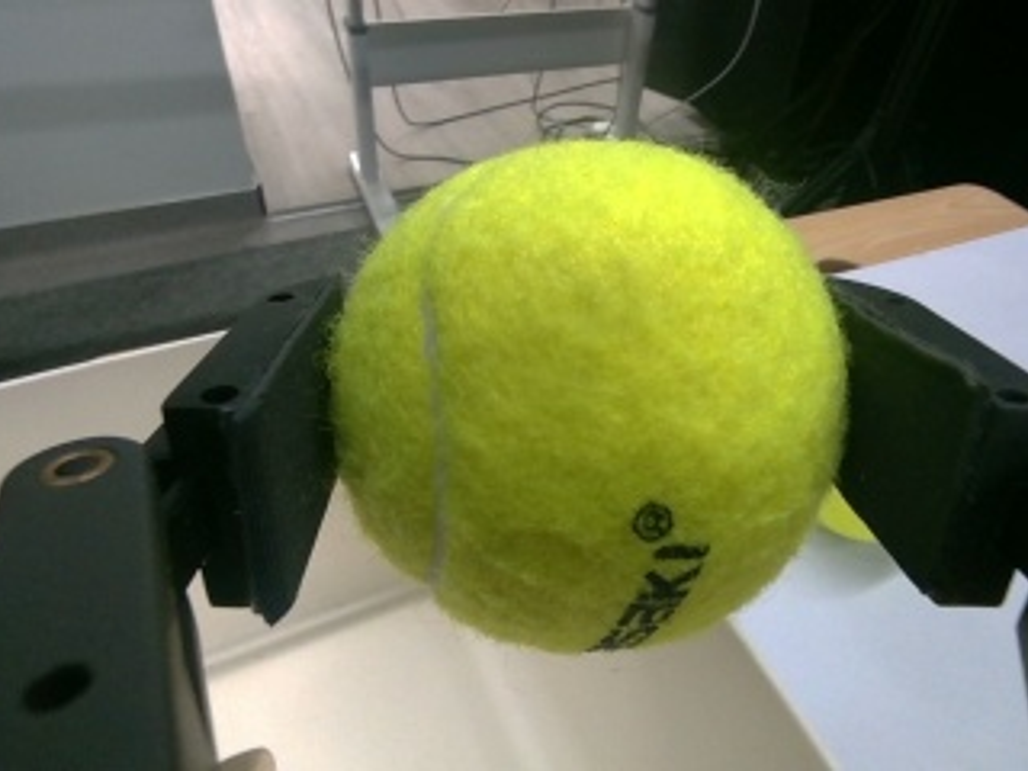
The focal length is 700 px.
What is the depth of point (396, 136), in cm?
207.7
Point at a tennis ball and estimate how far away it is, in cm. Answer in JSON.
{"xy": [586, 351], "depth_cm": 7.7}
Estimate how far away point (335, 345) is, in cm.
9.8
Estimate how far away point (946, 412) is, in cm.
8.1
